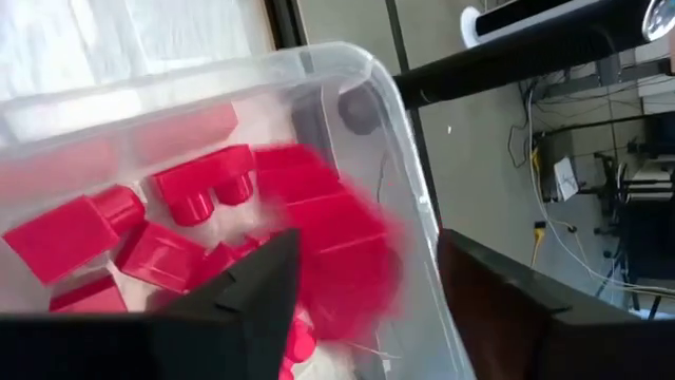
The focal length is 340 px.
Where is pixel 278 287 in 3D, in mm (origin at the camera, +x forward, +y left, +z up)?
(78, 13, -22)

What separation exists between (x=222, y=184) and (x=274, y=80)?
125 millimetres

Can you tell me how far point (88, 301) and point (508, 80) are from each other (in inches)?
43.68

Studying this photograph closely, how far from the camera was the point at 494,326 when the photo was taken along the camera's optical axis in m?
0.076

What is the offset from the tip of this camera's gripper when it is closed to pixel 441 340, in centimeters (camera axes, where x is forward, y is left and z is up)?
(9.5, -5.2, -7.1)

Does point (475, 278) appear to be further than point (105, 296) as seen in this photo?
No

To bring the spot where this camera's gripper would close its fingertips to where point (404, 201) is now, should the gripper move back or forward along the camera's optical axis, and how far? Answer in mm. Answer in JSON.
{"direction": "forward", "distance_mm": 72}

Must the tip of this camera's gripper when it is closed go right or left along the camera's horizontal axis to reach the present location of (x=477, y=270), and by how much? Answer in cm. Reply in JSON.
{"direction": "right", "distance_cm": 2.3}

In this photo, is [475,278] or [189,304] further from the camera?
[475,278]

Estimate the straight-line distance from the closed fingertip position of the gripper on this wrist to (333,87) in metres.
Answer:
0.077

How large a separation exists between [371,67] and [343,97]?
0.020 metres

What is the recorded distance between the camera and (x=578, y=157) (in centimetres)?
291.2

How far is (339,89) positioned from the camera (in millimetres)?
153

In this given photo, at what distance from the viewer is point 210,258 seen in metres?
0.226

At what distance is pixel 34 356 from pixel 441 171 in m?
1.874

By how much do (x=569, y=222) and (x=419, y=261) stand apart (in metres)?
3.341

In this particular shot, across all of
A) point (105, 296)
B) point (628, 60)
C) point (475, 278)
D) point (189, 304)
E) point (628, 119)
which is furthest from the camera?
point (628, 119)

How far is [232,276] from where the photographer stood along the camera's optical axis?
0.073 m

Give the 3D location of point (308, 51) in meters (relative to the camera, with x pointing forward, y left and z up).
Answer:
(0.139, 0.011, 0.057)

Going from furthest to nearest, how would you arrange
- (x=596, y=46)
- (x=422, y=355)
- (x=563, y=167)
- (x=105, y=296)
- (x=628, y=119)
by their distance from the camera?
(x=628, y=119)
(x=563, y=167)
(x=596, y=46)
(x=422, y=355)
(x=105, y=296)

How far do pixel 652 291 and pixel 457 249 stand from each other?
456.4 centimetres

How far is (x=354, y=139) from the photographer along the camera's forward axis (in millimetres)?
185

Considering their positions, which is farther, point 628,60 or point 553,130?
point 553,130

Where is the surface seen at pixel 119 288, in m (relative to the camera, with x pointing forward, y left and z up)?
(0.212, 0.135, -0.061)

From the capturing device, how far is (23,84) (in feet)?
0.636

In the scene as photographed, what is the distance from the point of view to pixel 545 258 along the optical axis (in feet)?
8.557

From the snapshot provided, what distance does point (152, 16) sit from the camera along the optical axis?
0.236 metres
